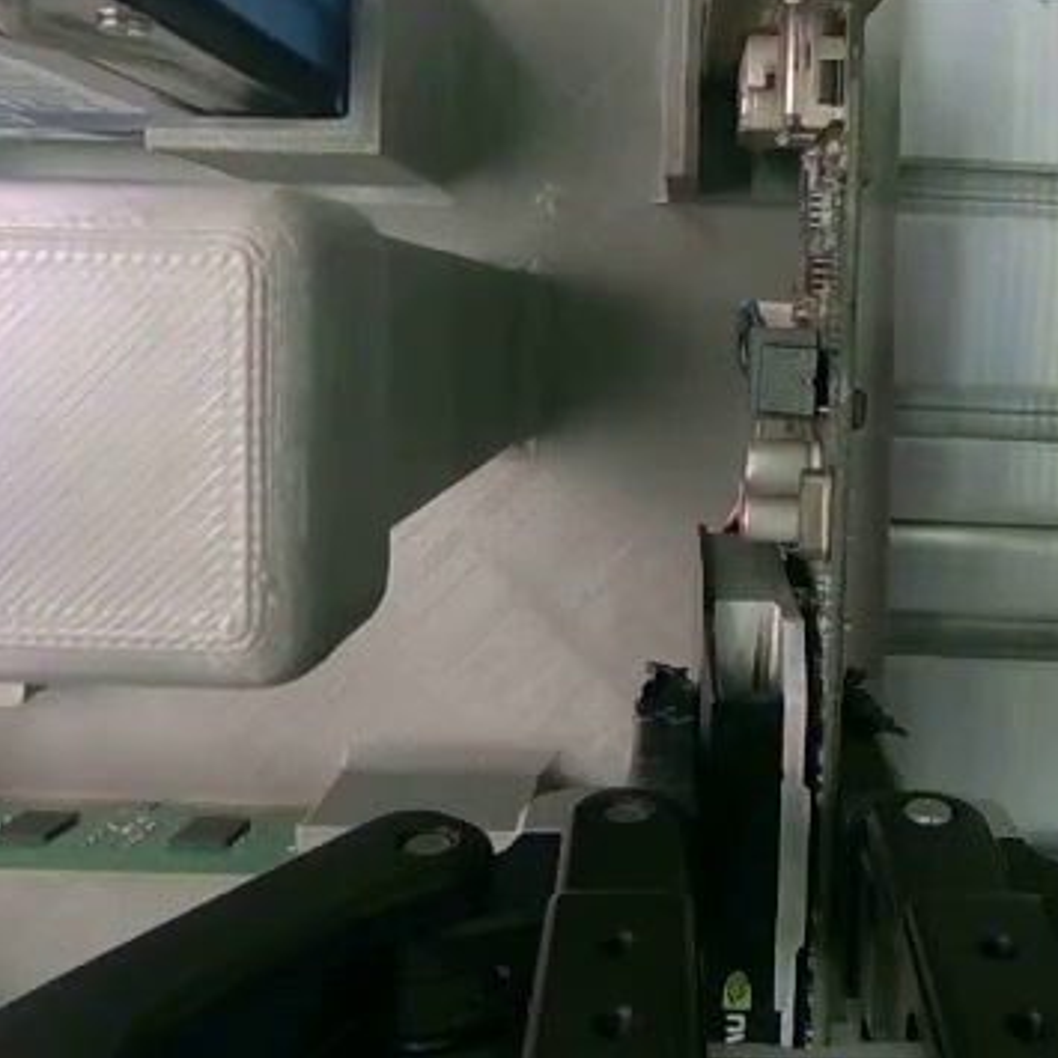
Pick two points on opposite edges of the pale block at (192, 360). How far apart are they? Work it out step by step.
Physical size ≈ 2.8 cm
Edges: (189, 683), (195, 186)
Apparent size = sqrt((195 - 189)^2 + (683 - 186)^2) = 497 px
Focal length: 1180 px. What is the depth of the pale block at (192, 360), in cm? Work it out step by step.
Distance from the camera = focal length * physical size / apparent size = 1180 * 2.8 / 497 = 6.6 cm
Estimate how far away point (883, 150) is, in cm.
20.5
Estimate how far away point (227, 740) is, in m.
0.206
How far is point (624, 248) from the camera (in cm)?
20.3
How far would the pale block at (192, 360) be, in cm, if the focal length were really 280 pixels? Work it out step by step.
Distance from the camera = focal length * physical size / apparent size = 280 * 2.8 / 497 = 1.6 cm
